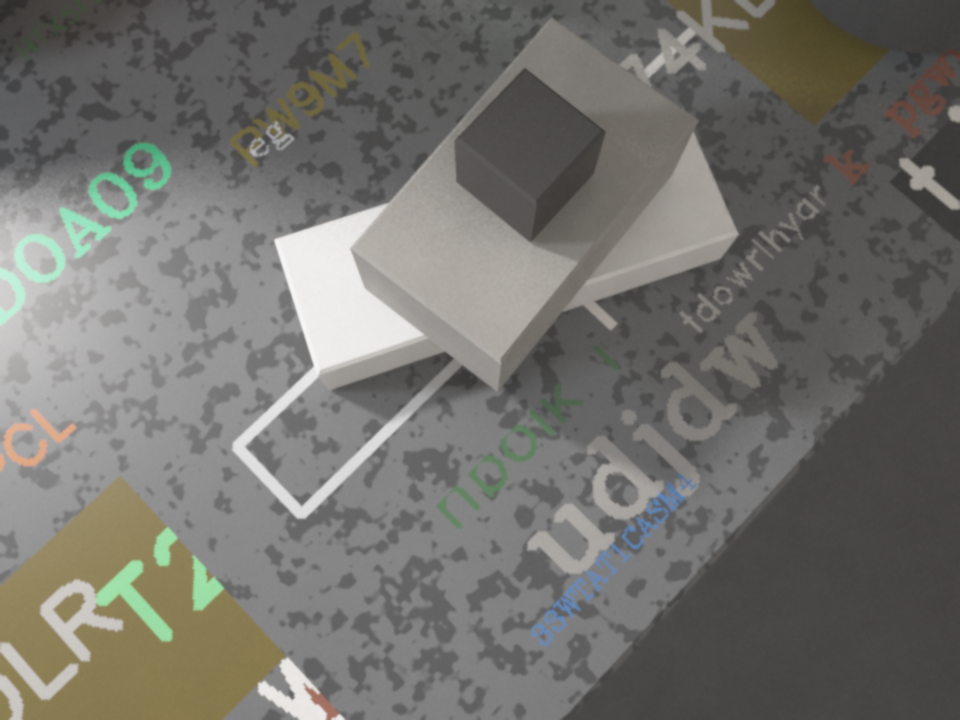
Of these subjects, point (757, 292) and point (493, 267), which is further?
point (757, 292)

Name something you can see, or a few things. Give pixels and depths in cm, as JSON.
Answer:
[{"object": "cube", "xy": [527, 154], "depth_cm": 20.6}]

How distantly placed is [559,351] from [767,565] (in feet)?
3.084

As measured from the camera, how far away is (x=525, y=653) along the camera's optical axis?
25.7cm

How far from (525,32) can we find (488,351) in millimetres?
131

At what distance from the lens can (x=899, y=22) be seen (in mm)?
284

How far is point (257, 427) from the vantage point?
0.890ft

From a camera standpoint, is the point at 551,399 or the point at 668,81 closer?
the point at 551,399

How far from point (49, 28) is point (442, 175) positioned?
158 mm

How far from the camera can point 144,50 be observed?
0.981ft

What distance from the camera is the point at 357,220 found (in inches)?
10.34

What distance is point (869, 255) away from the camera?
0.285 meters

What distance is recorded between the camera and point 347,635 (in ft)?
0.847

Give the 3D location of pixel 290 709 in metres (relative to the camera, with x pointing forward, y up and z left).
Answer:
(0.254, -0.094, 0.051)

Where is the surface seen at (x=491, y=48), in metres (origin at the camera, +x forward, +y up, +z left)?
(0.300, 0.099, -0.004)

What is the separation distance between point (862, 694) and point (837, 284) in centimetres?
96.8

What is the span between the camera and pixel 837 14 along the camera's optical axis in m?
0.294

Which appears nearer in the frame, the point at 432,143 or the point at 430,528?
the point at 430,528
